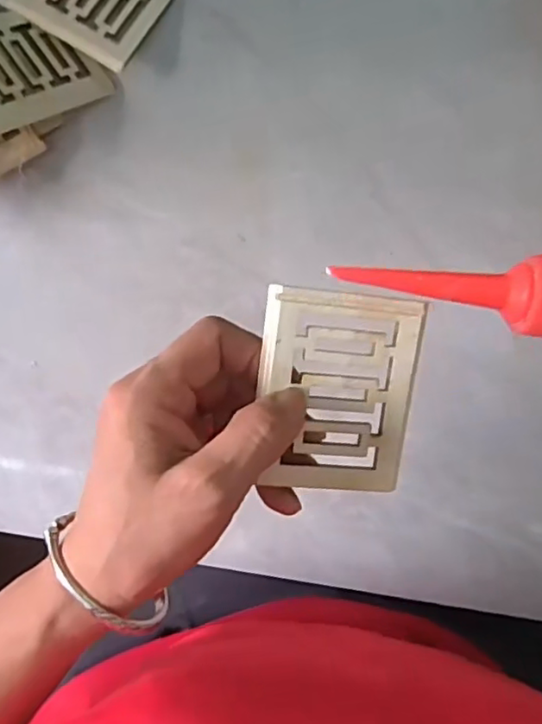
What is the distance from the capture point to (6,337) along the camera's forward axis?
36.5 cm

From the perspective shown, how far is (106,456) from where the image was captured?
0.723 ft

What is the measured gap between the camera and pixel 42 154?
37.1cm

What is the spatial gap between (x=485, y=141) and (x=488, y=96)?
0.096 feet

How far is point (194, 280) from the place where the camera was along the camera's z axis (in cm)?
38.5

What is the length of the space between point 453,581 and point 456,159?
26.9 centimetres

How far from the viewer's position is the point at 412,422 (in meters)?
0.392

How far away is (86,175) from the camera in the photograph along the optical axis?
378 mm

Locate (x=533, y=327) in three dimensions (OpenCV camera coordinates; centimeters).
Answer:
(9.2, -1.2, 22.2)

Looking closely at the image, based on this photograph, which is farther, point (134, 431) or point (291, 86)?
point (291, 86)

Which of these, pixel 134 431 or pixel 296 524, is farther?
pixel 296 524

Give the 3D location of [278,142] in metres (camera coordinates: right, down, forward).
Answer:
(0.004, -0.137, 0.393)

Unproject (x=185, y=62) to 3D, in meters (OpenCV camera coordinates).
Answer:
(-0.054, -0.185, 0.388)

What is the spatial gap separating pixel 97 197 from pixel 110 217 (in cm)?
1.4

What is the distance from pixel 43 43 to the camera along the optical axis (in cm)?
36.3

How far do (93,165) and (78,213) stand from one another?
31 mm

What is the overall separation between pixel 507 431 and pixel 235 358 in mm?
234

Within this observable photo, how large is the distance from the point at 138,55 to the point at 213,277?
141mm

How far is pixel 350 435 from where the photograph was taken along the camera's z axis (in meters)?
0.262

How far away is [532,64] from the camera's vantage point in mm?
424

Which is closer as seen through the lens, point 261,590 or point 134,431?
point 134,431
